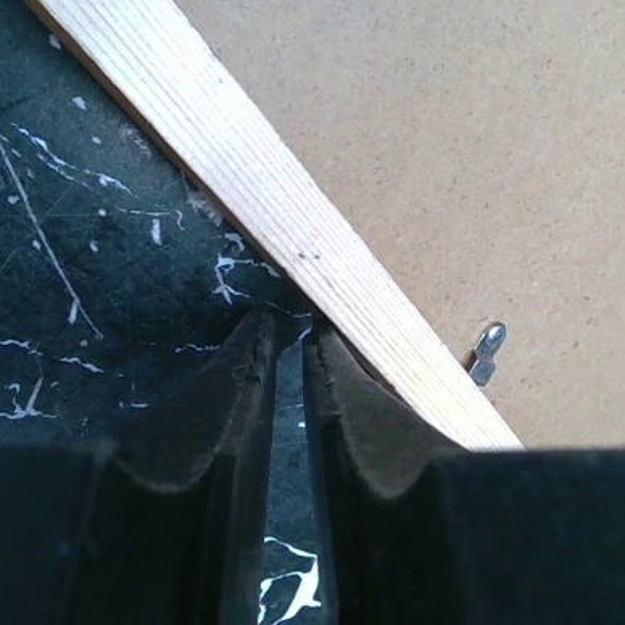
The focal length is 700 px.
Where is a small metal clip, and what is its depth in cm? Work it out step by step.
Position in the image: (492, 339)
Opposite edges: (476, 382), (495, 322)
Size in pixels = sqrt((495 - 476)**2 + (382 - 322)**2) = 63 px
Actual size ~ 1.6 cm
Depth = focal length * actual size / size in pixels = 700 * 1.6 / 63 = 17.8 cm
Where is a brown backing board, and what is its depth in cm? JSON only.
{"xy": [609, 68], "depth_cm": 15.8}
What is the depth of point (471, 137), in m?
0.146
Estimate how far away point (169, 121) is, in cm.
11.3
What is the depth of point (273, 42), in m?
0.119
